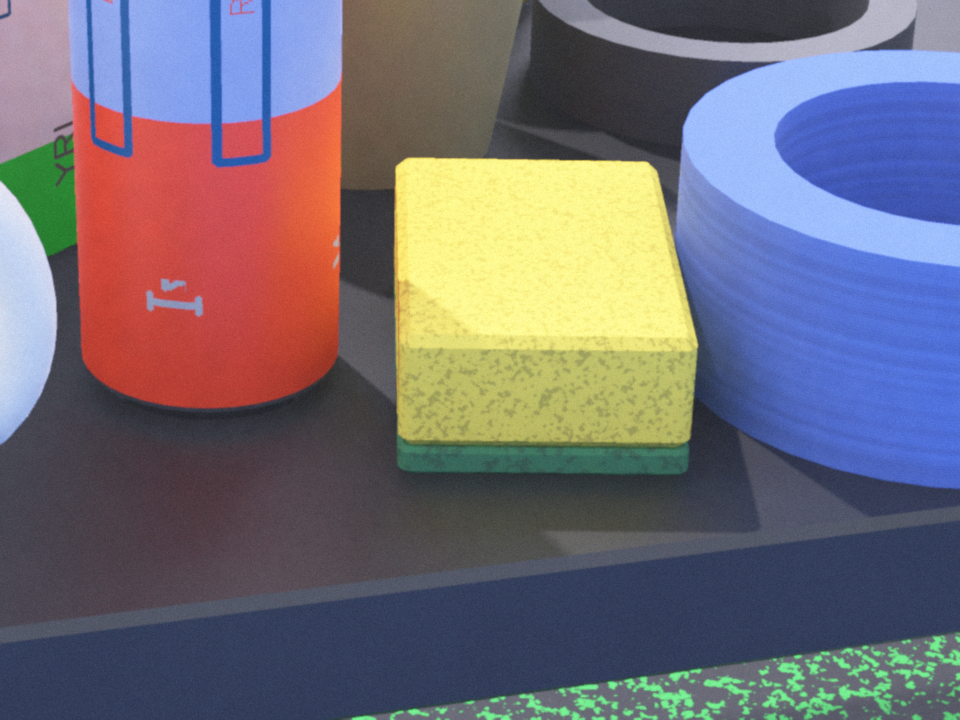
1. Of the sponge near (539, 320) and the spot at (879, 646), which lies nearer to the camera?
Pretty sure it's the sponge near (539, 320).
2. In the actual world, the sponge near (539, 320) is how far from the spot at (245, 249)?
59 mm or so.
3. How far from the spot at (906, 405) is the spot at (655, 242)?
I get 65 mm.
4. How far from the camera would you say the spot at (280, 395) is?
Roughly 545 mm.
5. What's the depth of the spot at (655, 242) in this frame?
Estimated at 557 mm.
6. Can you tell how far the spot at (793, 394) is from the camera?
536 mm or so.
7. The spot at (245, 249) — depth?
It's roughly 526 mm from the lens.
